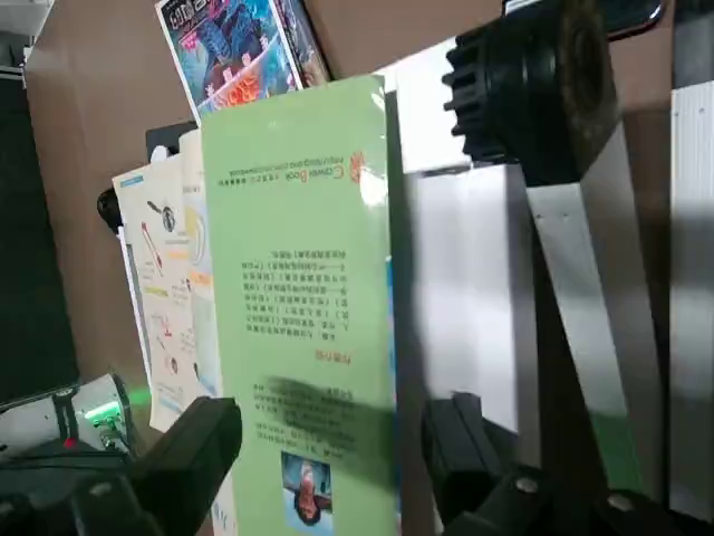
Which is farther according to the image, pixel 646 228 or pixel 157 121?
pixel 157 121

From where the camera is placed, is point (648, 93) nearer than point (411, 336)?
No

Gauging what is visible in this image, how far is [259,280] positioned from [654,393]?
0.170m

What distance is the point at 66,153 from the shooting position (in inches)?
47.07

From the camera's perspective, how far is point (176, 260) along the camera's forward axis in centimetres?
32.7

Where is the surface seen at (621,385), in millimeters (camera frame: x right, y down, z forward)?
(88, 38, 144)

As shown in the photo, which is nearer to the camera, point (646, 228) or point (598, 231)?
point (598, 231)

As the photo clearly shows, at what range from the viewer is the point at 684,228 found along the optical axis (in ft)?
0.554

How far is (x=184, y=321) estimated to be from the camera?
0.338m

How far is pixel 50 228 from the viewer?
1591 mm

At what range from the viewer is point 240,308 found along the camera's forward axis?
0.190 meters

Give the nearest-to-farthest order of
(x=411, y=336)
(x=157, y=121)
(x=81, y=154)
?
(x=411, y=336) < (x=157, y=121) < (x=81, y=154)

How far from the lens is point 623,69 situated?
0.204 m

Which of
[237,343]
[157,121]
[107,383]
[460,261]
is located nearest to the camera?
[460,261]

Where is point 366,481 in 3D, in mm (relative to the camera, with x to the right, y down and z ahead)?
(2, 82, 168)

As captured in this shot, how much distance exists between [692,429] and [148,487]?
20.4 centimetres

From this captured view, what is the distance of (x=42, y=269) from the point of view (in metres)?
1.582

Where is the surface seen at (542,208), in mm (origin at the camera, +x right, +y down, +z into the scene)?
(51, -18, 120)

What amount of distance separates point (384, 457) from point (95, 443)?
4.053 feet

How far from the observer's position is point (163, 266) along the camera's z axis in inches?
13.81

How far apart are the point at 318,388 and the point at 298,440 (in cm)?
2.8

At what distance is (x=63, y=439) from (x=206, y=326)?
3.834 ft

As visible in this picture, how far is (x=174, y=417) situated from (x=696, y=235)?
0.401 meters
